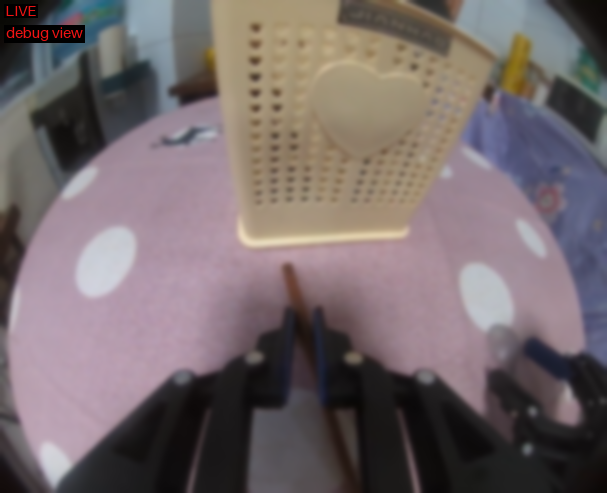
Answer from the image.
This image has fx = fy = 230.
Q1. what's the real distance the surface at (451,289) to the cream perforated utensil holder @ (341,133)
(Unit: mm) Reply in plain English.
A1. Estimated: 138 millimeters.

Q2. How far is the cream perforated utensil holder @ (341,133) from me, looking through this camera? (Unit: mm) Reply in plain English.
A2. Somewhere near 96 millimeters.

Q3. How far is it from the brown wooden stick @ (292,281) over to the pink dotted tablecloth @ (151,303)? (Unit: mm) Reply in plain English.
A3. It's about 94 millimeters.

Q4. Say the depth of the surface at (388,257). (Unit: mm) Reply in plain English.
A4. It's roughly 163 millimeters from the lens.

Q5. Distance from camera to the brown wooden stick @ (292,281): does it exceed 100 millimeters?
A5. Yep.

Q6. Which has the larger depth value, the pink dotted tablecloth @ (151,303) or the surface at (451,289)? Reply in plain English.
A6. The surface at (451,289) is the farther one.

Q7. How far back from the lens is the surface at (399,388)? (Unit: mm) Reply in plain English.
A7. I'd say 65 millimeters.

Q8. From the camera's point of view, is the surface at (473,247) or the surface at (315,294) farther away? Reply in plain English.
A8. The farther one is the surface at (473,247).

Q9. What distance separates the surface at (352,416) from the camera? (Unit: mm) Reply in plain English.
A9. About 98 millimeters from the camera.

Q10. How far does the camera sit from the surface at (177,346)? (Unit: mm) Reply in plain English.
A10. Somewhere near 112 millimeters.

